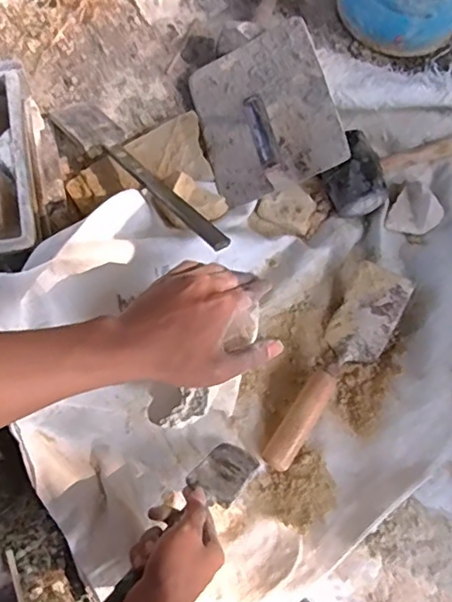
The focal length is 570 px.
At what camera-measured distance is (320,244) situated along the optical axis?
2.434 feet

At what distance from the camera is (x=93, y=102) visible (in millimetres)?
781

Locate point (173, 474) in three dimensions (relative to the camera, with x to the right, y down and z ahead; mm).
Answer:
(-60, 197, 638)

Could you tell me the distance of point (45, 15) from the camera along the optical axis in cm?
81.1

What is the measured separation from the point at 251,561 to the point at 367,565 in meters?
0.134

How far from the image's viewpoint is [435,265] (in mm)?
735

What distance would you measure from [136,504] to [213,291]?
28.4 cm

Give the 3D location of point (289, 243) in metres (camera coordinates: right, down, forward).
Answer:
(0.079, -0.072, 0.736)

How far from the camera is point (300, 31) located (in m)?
0.742

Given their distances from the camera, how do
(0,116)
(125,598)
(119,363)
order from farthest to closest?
(0,116) → (125,598) → (119,363)

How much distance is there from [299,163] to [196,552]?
46.4cm

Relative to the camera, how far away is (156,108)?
79.2cm

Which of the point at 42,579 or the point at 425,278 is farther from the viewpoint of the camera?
the point at 425,278

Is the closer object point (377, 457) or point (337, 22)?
point (377, 457)

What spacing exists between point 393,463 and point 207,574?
25.9 centimetres

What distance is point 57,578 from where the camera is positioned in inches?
23.08

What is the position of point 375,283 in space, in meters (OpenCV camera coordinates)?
(0.175, -0.020, 0.693)

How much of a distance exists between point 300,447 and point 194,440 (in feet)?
0.397

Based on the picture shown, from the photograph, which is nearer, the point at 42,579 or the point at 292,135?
the point at 42,579

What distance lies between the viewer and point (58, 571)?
58.9cm

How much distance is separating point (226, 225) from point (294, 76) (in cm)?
20.6

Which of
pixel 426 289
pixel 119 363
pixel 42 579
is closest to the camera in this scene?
pixel 119 363

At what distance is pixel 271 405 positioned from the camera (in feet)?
2.252
